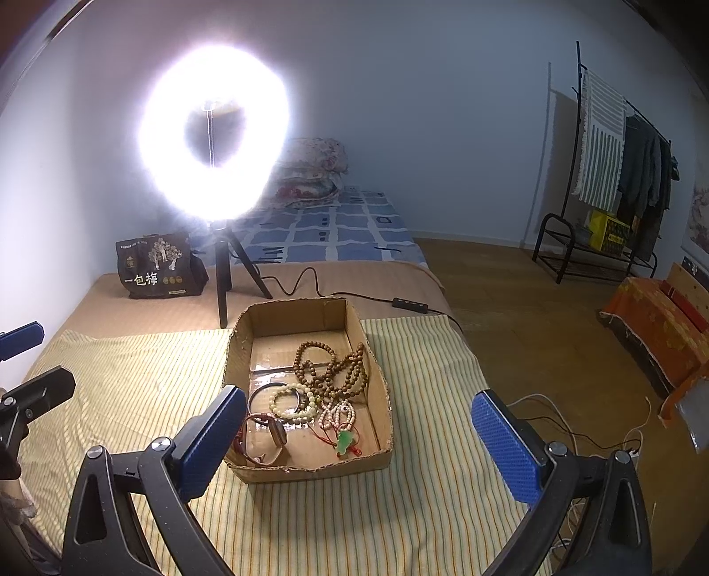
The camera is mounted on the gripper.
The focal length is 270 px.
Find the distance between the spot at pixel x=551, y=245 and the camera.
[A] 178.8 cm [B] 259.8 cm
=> [A] 178.8 cm
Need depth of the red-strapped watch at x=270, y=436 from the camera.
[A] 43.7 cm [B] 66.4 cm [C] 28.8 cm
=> [C] 28.8 cm
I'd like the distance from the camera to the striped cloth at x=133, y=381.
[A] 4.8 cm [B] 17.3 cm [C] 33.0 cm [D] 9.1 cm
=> [C] 33.0 cm
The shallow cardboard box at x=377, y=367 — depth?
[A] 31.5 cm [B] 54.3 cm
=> [A] 31.5 cm
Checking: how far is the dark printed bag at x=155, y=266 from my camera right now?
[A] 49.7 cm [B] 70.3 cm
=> [A] 49.7 cm
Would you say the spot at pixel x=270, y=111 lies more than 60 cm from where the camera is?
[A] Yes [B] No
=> [B] No
